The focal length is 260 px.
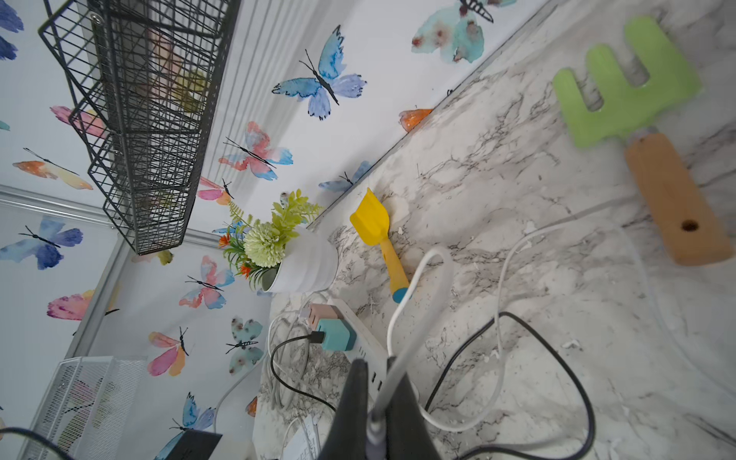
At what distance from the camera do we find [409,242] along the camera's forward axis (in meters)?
0.365

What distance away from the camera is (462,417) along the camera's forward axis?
0.805 feet

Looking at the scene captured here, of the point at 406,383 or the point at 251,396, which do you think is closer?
the point at 406,383

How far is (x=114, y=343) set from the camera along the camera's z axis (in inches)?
24.56

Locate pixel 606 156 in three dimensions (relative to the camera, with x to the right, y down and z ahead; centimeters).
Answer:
(18.9, -5.4, 20.6)

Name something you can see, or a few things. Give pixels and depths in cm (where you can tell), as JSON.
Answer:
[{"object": "teal charger", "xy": [337, 334], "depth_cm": 35.3}, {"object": "green rake", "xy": [633, 91], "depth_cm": 19.7}, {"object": "yellow shovel", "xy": [377, 227], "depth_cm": 43.2}, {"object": "white cable", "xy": [390, 331]}, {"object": "white power strip", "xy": [368, 347], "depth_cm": 34.3}]

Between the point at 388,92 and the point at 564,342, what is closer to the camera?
the point at 564,342

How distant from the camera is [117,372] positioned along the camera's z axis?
1.611 ft

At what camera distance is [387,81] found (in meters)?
0.389

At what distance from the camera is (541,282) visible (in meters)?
0.220

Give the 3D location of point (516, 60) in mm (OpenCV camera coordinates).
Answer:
(170, -182, 299)

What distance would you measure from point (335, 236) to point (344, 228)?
0.117ft

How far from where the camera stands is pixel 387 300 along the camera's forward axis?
371 mm

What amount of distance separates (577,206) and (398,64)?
286mm

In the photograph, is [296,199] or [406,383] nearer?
[406,383]

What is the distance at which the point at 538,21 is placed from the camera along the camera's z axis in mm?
288

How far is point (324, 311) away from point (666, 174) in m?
0.374

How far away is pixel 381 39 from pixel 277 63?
15.2 cm
